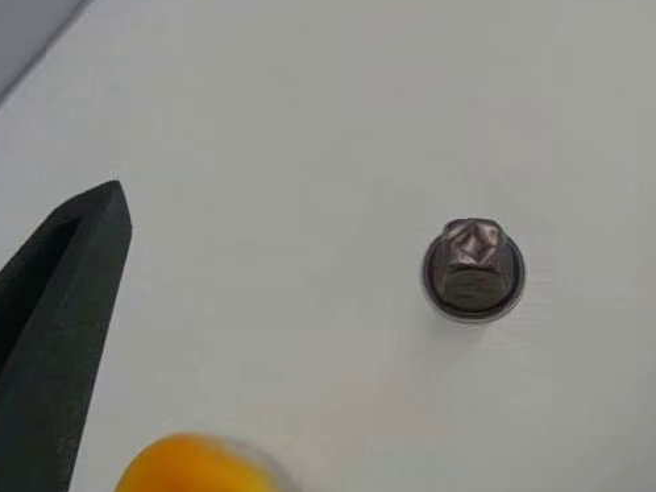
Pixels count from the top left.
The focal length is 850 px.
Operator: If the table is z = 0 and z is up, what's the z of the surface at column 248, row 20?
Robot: 0.0 centimetres.
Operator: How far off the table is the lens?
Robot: 28.8 centimetres.
